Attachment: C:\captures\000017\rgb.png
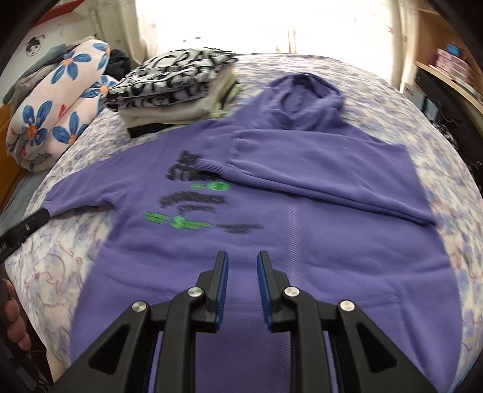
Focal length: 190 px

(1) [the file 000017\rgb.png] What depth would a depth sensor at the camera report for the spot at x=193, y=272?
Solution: 17.3 cm
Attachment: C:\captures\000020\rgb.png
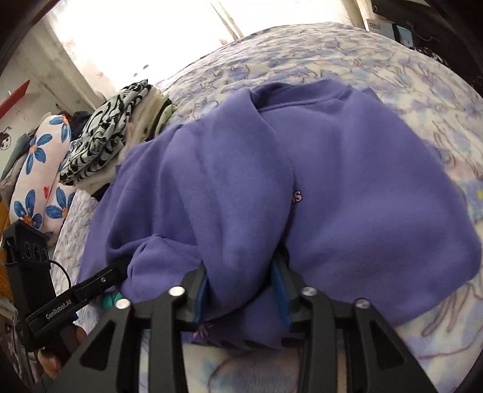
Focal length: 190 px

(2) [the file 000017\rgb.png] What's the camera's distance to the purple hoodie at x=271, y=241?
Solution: 19.1 cm
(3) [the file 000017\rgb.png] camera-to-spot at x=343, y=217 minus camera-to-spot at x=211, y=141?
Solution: -9.5 cm
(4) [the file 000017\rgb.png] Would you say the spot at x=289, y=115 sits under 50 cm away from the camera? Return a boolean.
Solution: true
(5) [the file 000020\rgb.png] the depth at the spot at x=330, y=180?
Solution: 12.9 cm
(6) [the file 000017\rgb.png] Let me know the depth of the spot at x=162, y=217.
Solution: 21.8 cm
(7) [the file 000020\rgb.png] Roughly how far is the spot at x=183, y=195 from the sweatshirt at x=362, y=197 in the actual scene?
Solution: 12.8 cm
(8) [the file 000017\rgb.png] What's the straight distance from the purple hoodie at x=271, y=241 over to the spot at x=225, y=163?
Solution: 13.7 cm
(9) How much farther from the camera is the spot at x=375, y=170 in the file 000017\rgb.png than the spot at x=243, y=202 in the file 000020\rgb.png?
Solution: 12.9 cm
